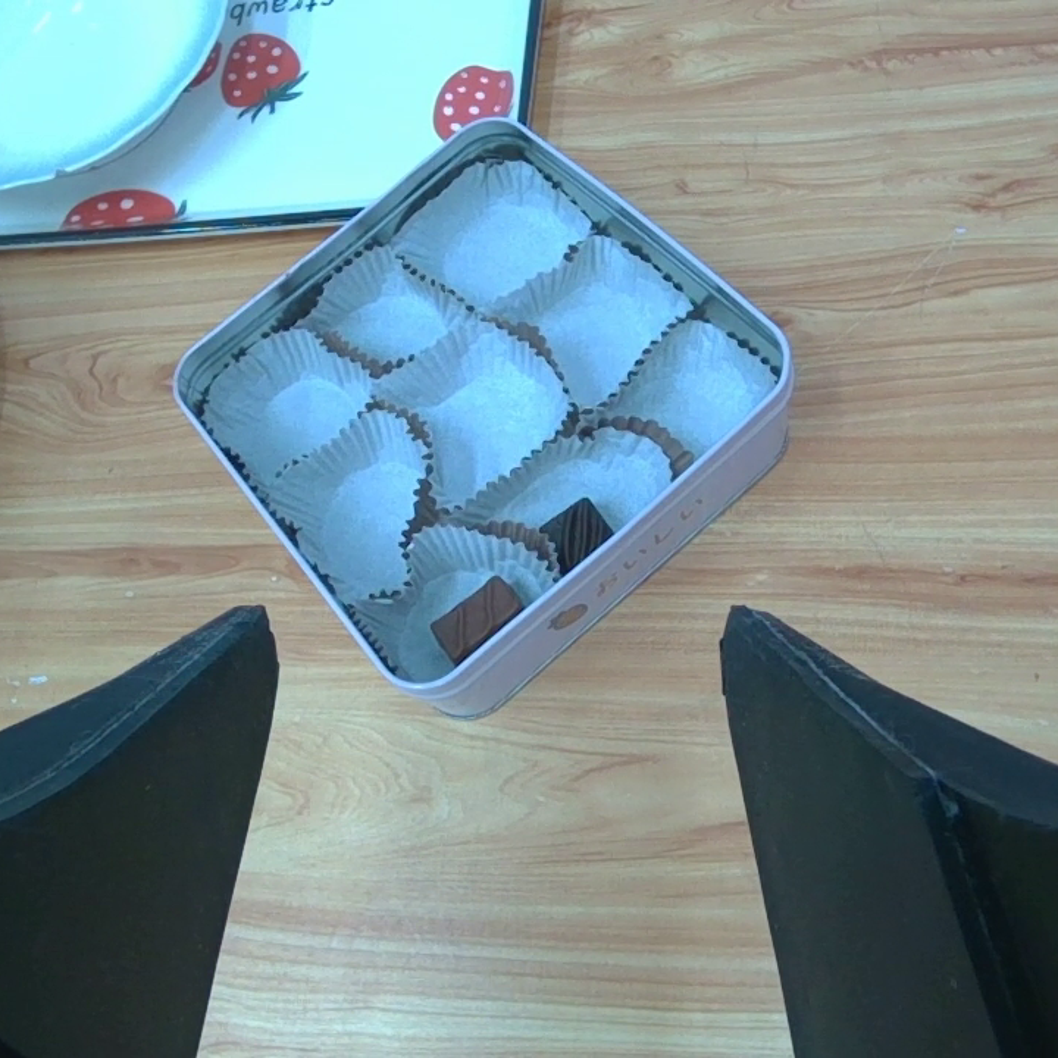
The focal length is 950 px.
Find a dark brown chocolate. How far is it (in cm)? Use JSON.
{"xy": [473, 612], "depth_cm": 35.5}
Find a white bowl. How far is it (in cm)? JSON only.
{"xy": [30, 83], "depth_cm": 53.8}
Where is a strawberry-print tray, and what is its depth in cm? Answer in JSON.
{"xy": [343, 83], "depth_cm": 49.9}
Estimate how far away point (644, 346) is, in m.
0.392
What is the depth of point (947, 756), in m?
0.086
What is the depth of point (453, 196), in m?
0.414
